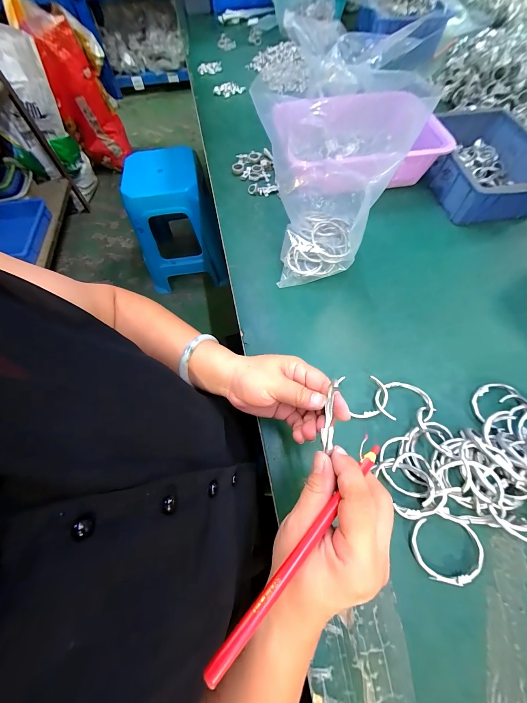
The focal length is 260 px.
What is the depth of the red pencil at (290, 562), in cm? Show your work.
Edges: (377, 446), (206, 685)
Real size across the view ≈ 19.1 cm
Size in the image = √((377 - 206)² + (685 - 446)²) = 294 px
Distance = focal length × real size / size in the image = 260 × 19.1 / 294 = 16.9 cm
